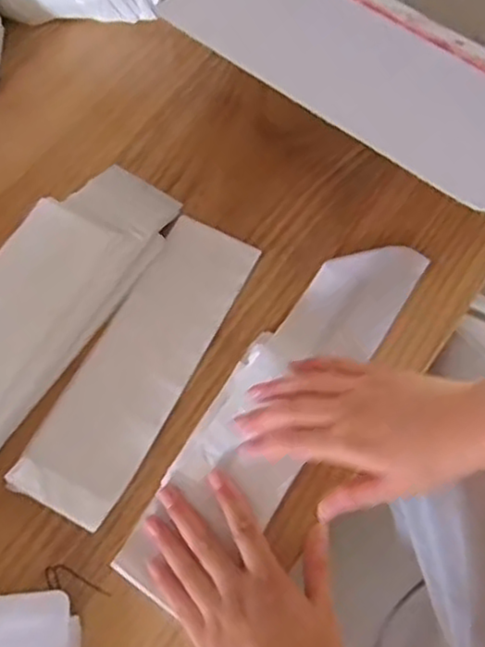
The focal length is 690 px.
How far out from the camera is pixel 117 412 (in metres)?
0.559

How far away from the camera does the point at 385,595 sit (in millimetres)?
977

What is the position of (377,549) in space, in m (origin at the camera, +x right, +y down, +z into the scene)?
(0.189, 0.308, 0.981)

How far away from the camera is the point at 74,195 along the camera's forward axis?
60.4 cm

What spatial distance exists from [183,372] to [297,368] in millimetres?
101

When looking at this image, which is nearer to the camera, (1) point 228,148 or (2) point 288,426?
(2) point 288,426

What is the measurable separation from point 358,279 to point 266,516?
19.7 centimetres

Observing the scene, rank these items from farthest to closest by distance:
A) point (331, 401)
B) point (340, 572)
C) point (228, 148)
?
point (340, 572) → point (228, 148) → point (331, 401)

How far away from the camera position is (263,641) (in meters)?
0.468

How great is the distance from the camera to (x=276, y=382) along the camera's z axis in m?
0.514

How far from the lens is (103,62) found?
2.160ft

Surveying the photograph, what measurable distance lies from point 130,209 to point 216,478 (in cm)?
23.6

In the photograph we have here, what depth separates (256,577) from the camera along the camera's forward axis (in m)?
0.490

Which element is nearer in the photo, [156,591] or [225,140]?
[156,591]

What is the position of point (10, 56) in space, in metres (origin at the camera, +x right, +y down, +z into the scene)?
(-0.221, -0.258, 0.665)

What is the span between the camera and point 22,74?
2.165 ft

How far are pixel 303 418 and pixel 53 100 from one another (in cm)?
39.3

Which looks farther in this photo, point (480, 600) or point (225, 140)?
point (225, 140)

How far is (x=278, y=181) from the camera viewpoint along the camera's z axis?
0.604 m

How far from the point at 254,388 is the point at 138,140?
26.0 cm

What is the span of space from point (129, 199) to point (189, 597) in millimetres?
319

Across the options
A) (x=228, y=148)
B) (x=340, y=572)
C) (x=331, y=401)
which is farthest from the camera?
(x=340, y=572)

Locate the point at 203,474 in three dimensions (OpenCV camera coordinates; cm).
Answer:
(-2.7, 11.0, 53.3)
